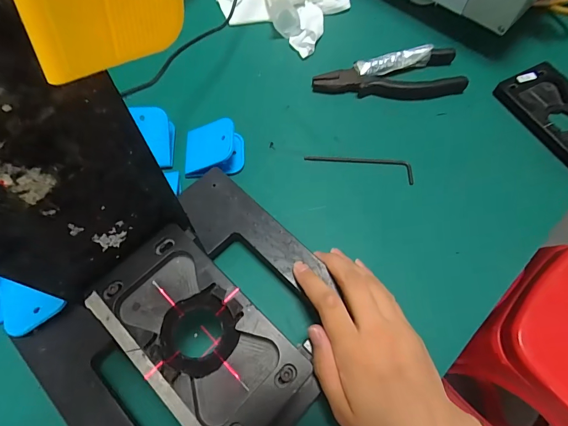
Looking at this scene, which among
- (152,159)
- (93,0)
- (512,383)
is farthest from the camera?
(512,383)

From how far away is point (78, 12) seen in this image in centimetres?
11.0

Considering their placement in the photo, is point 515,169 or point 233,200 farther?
point 515,169

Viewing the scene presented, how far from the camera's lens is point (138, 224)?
0.703 feet

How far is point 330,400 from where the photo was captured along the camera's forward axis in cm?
22.7

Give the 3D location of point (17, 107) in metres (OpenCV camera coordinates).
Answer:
(-0.091, -0.036, 0.119)

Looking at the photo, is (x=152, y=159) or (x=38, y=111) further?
(x=152, y=159)

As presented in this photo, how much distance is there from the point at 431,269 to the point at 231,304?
315 mm

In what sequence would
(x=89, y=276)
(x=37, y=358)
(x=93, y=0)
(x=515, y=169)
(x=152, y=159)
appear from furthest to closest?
1. (x=515, y=169)
2. (x=37, y=358)
3. (x=89, y=276)
4. (x=152, y=159)
5. (x=93, y=0)

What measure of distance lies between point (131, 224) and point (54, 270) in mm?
45

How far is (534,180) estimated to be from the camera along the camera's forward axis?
34.3 cm

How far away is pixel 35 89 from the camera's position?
4.71 inches

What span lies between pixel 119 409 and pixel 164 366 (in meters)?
0.071

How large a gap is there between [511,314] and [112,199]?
0.610m

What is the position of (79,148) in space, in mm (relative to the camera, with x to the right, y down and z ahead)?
(-86, -27, 147)

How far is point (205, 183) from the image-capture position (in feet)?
0.999

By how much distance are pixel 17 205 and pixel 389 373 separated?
0.218m

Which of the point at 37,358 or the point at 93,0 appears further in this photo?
the point at 37,358

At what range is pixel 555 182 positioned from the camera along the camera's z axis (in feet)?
1.072

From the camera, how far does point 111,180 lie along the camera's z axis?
6.90 inches

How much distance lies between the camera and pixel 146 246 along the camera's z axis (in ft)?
0.741

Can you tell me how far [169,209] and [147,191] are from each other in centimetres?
3.1

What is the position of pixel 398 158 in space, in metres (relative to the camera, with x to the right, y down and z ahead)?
(0.151, -0.072, 0.458)
